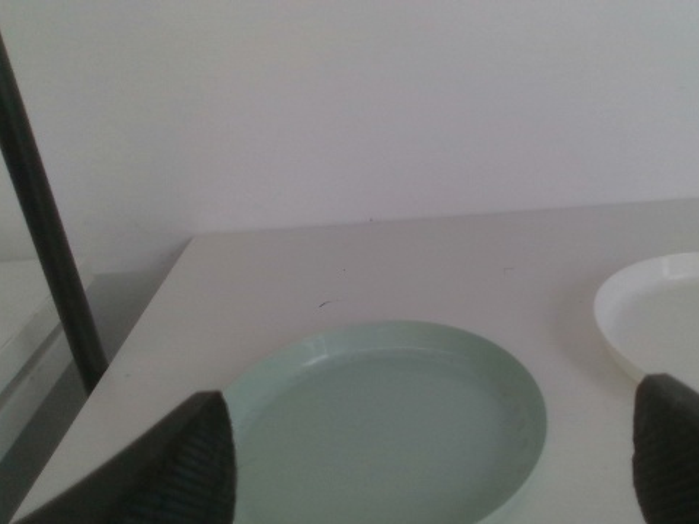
Operator: If the camera wanted to lean toward the dark upright pole seen at <32, 197>, which way would it lean, left or right? Answer in JSON.
Robot: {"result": "left"}
Operator: Would a small move of the gripper to the camera's left take it farther from the dark upright pole seen at <32, 197>? Answer in JSON.
Robot: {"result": "no"}
